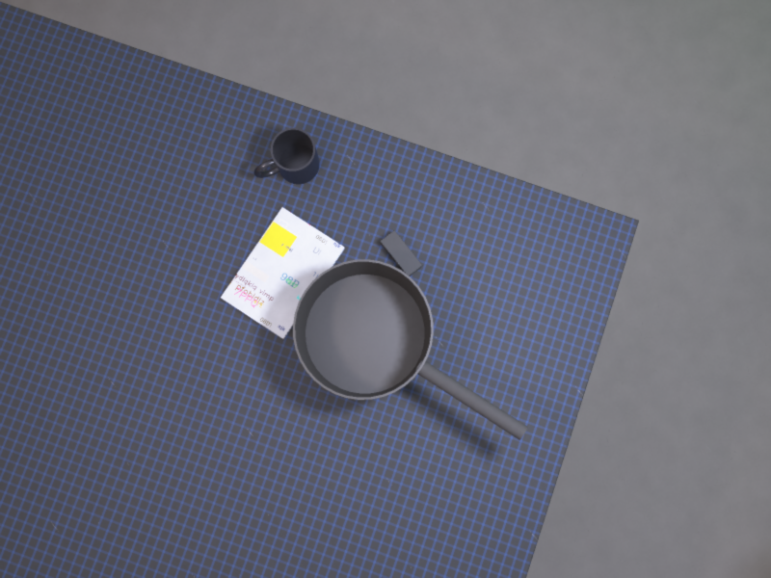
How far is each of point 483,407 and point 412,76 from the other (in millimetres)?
1218

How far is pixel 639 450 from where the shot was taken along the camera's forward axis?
5.984 feet

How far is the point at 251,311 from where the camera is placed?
1121 mm

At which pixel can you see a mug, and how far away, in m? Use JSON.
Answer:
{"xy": [292, 156], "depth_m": 1.158}

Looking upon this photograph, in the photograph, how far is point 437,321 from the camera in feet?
3.706

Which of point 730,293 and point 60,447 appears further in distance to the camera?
point 730,293

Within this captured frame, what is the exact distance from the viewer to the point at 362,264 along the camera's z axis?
1.046 meters

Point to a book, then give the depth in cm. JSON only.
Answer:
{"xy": [280, 272], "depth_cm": 112.9}

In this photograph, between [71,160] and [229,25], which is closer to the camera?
[71,160]

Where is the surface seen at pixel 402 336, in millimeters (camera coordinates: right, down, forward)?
(27, 75, 1122)

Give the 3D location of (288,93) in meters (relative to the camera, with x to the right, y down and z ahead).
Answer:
(-0.264, -0.531, 1.938)

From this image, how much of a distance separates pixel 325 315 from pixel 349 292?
0.173ft

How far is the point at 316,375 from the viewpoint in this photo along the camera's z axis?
41.24 inches

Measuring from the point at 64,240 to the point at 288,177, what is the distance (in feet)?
1.236

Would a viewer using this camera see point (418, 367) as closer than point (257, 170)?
Yes

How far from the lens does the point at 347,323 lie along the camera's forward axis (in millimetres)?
1125

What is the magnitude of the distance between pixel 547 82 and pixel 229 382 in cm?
129.0

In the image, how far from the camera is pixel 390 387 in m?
1.110

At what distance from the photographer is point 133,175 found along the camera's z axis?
1157 mm
